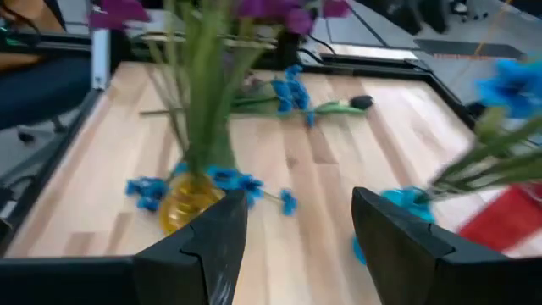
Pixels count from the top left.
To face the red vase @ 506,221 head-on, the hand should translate 25.5 cm to the right and 12.6 cm down.
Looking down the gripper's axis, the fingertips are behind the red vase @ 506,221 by 16.8 cm.
